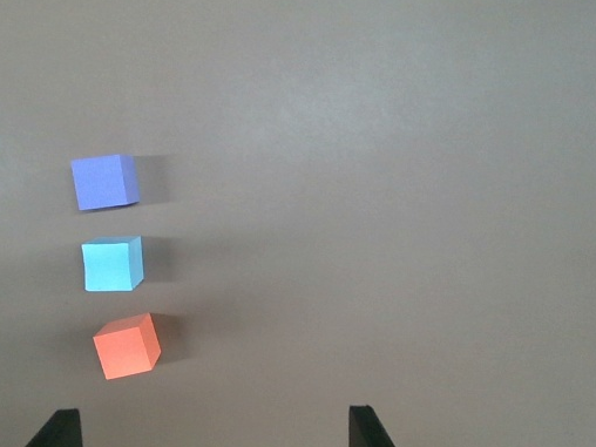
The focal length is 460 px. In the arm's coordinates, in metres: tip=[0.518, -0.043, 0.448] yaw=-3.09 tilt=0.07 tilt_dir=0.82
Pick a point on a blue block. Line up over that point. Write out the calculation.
Blue block: at (106, 180)
Where the gripper would land: (250, 239)
Gap right in the image ≈ -0.169 m
Gap up in the image ≈ 0.082 m
Image right, in the arm's axes = (cos(yaw), sin(yaw)) = (cos(-3.09), sin(-3.09)) = (-0.999, -0.052)
Image up, in the arm's axes = (-sin(yaw), cos(yaw)) = (0.052, -0.999)
Move = gap right · image right + gap up · image up = -0.169 · (-0.999, -0.052) + 0.082 · (0.052, -0.999) = (0.173, -0.073) m
Target = tip + move = (0.518, -0.043) + (0.173, -0.073) = (0.691, -0.116) m
Distance to move = √(0.173² + (-0.073)²) = 0.188 m
Lined up already (within 0.02 m)? 0.188 ≥ 0.02, so no
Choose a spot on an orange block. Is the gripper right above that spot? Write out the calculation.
Orange block: at (127, 341)
Where the gripper would land: (250, 239)
Gap right in the image ≈ -0.156 m
Gap up in the image ≈ -0.121 m
Image right, in the arm's axes = (cos(yaw), sin(yaw)) = (cos(-3.09), sin(-3.09)) = (-0.999, -0.052)
Image up, in the arm's axes = (-sin(yaw), cos(yaw)) = (0.052, -0.999)
Move = gap right · image right + gap up · image up = -0.156 · (-0.999, -0.052) + (-0.121) · (0.052, -0.999) = (0.150, 0.129) m
Target = tip + move = (0.518, -0.043) + (0.150, 0.129) = (0.668, 0.086) m
Distance to move = √(0.150² + 0.129²) = 0.198 m
Lined up (within 0.02 m)? 0.198 ≥ 0.02, so no
